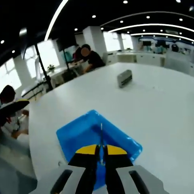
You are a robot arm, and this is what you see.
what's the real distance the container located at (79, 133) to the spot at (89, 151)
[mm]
around 168 mm
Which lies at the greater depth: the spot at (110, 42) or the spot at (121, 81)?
the spot at (110, 42)
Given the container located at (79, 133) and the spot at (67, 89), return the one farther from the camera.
the spot at (67, 89)
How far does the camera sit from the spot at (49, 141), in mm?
around 230 mm
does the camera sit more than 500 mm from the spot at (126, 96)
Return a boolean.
false
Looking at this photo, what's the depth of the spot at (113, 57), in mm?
around 2923 mm
